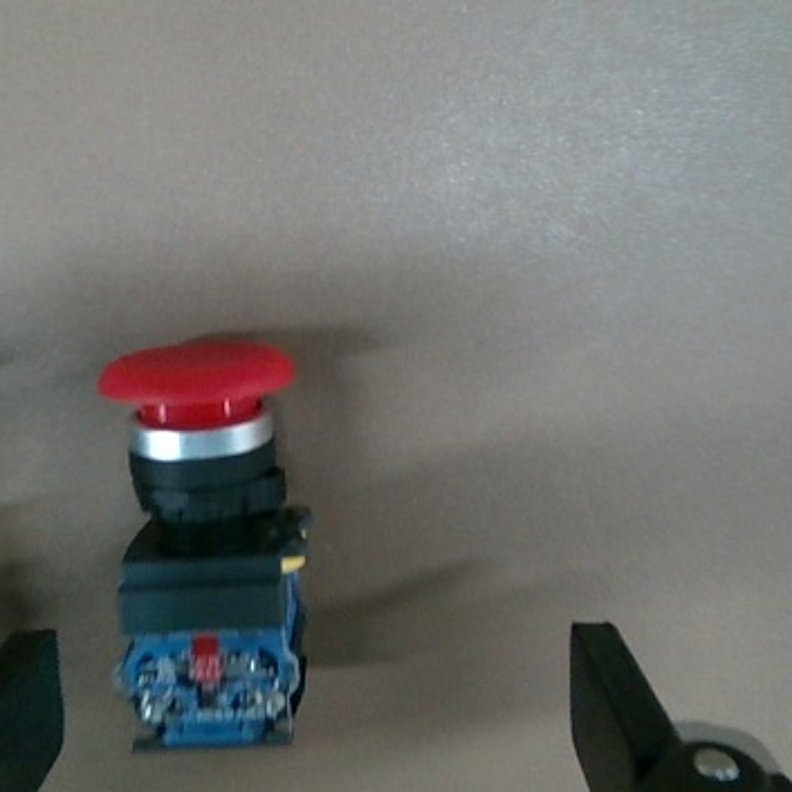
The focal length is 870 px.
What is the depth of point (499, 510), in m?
0.20
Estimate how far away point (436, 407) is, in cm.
19.8
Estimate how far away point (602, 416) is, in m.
0.20
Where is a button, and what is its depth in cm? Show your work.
Location: (207, 550)
Edge pixels: (200, 341), (221, 745)
Size in the image = sqrt((221 - 200)^2 + (745 - 341)^2) = 405 px
Physical size ≈ 8.4 cm
Distance from the camera = focal length * physical size / size in the image = 870 * 8.4 / 405 = 18.0 cm
